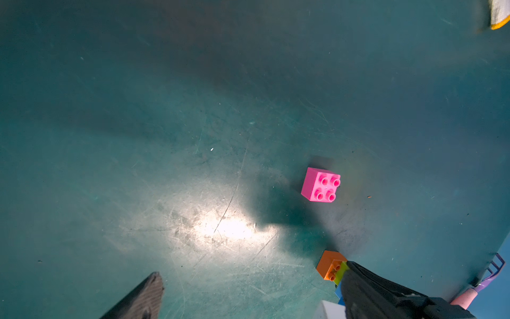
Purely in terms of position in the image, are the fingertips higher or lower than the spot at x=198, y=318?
higher
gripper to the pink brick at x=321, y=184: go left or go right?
right
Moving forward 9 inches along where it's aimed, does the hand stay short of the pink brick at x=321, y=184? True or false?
false
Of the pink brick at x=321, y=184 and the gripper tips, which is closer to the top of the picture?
the pink brick at x=321, y=184
